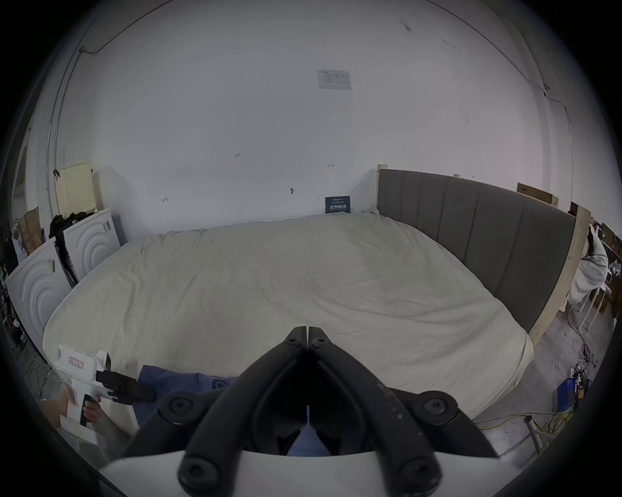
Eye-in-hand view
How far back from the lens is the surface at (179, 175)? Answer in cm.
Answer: 102.0 cm
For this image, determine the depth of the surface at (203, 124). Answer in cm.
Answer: 90.2 cm
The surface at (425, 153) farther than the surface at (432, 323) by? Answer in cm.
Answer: 79.3 cm
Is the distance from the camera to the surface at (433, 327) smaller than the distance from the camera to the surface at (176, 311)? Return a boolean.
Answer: True
